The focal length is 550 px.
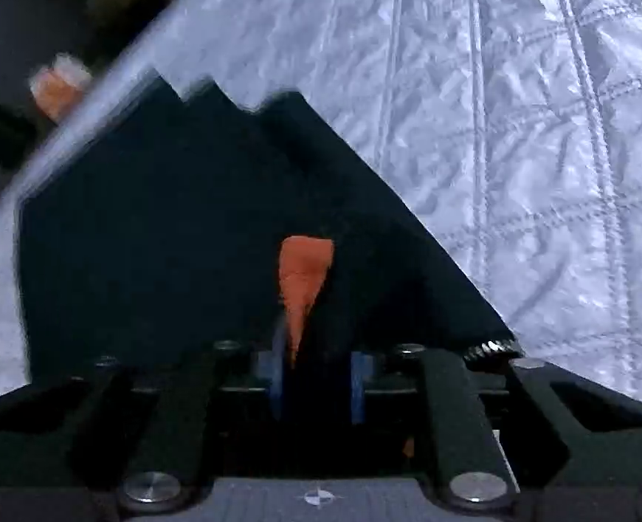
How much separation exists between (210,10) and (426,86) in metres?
0.318

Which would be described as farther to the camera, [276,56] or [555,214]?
[276,56]

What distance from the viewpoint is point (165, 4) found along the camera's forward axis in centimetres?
95.8

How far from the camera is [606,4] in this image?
21.4cm

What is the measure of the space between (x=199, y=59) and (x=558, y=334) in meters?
0.382

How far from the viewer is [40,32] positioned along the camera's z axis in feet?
3.976

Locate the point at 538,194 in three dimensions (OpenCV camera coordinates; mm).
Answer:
(82, -24, 196)

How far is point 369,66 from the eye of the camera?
0.296m

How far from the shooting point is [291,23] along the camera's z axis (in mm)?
377

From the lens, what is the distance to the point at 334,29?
1.108ft

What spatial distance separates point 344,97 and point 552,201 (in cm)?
14.5

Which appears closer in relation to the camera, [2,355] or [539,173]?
[539,173]

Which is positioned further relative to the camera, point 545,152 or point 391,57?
point 391,57

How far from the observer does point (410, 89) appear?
26.7 centimetres

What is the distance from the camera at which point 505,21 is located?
0.249 metres

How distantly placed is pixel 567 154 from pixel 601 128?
0.018 metres

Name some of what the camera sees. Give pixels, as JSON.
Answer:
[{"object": "dark navy garment", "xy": [187, 234]}, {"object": "orange tag", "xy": [303, 286]}]

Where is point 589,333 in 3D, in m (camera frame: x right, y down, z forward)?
(0.086, 0.025, 0.161)
